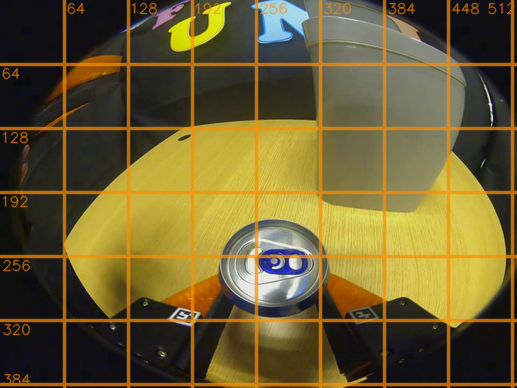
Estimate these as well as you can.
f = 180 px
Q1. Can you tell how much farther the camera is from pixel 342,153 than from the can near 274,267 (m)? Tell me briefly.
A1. Just about 0.066 m.

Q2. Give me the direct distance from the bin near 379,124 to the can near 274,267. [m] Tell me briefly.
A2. Somewhere around 0.161 m.

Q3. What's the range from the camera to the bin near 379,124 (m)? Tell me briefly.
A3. 0.116 m from the camera.

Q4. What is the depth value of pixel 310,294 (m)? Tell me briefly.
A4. Estimated at 0.081 m.

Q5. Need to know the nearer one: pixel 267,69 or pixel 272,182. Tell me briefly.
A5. Pixel 272,182, I think.

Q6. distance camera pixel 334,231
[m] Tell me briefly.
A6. Around 0.181 m.

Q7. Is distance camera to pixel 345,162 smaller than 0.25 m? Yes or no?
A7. Yes

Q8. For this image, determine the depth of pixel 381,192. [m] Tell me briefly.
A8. Roughly 0.168 m from the viewpoint.

